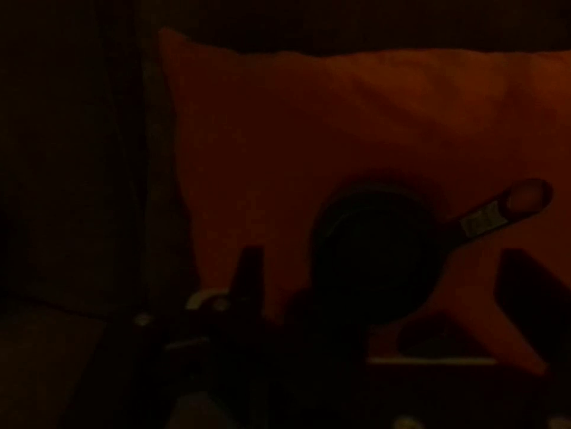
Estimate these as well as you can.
Of the point at (96, 63) and the measuring cup at (375, 233), the one nearer the lens is the measuring cup at (375, 233).
Of the orange cushion at (282, 118) and the point at (103, 180), the one with the larger depth is the point at (103, 180).
Of the point at (433, 18) and the point at (492, 180), the more remote from the camera is the point at (433, 18).
The distance between the camera and the point at (436, 59) comes out to 37 cm.
